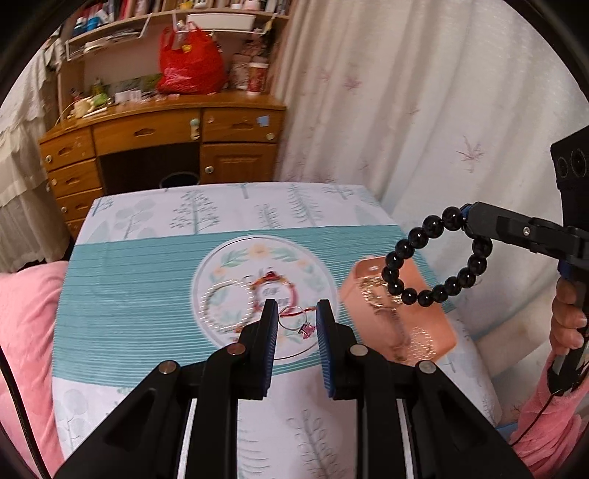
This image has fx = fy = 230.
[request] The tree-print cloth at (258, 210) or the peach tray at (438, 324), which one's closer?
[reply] The peach tray.
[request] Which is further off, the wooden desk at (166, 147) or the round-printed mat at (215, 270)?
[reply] The wooden desk.
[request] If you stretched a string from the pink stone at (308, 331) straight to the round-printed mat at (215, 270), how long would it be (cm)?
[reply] 15 cm.
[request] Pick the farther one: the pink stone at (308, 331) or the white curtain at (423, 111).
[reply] The white curtain.
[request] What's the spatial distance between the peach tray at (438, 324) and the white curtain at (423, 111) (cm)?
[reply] 45 cm.
